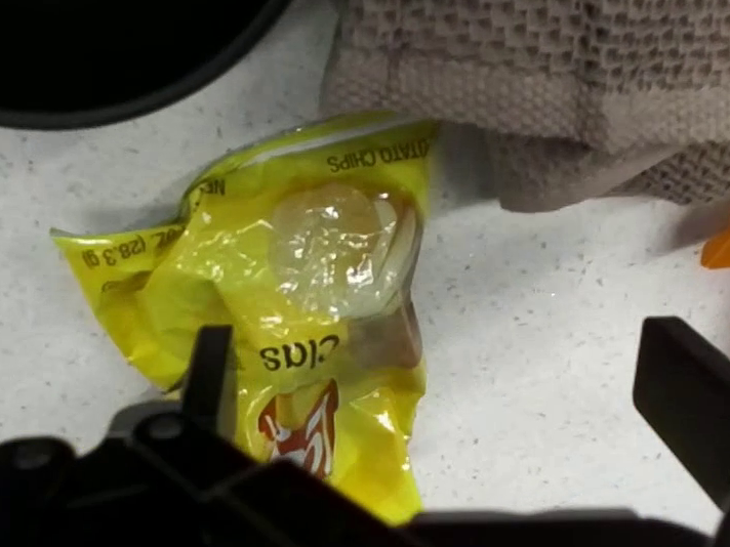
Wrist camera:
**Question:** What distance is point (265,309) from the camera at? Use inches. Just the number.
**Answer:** 8.8

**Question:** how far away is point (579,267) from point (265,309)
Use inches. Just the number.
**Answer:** 4.9

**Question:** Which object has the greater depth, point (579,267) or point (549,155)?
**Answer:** point (579,267)

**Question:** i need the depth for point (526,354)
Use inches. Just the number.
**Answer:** 11.9

